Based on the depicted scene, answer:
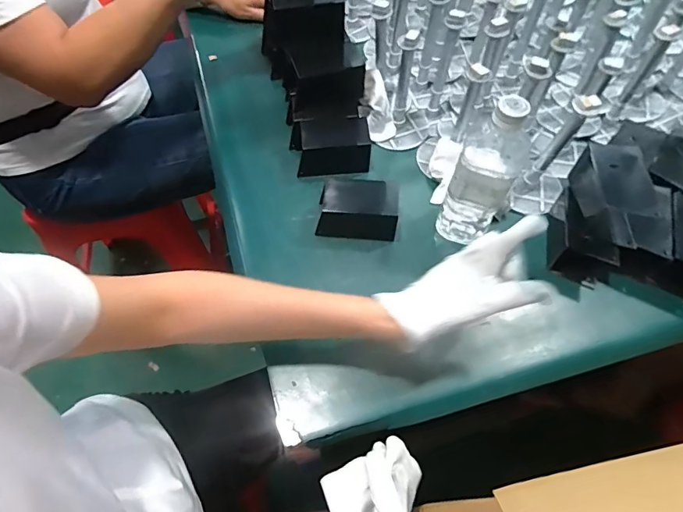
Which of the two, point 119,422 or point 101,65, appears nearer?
point 119,422

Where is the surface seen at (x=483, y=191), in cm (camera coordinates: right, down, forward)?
(15.2, -7.0, 48.1)

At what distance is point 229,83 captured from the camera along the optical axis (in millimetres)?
776

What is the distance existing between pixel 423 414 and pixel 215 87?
0.649 meters

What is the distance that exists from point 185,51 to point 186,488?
0.874 meters

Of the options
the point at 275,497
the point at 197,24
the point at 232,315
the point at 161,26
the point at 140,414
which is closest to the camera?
the point at 232,315

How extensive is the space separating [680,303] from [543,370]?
0.187 m

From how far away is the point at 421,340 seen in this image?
0.409m

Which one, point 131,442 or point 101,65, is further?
point 101,65

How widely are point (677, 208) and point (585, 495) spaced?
36.7cm

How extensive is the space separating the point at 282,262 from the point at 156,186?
0.373 meters

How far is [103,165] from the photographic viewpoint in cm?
75.7

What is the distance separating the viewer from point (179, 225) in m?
1.028

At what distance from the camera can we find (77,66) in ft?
1.842

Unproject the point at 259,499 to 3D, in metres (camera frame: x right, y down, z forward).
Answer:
(-0.135, 0.395, 0.697)

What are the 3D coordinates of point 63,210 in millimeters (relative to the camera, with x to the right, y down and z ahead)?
(-541, -89, 806)

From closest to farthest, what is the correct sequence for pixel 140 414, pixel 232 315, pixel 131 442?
pixel 232 315
pixel 131 442
pixel 140 414

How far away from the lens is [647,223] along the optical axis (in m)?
0.512

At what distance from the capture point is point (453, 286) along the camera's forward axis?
422 mm

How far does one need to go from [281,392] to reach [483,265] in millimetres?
252

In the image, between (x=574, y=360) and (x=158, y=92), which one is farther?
(x=158, y=92)

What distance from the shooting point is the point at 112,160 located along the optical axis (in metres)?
0.762

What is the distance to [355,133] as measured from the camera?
1.968ft
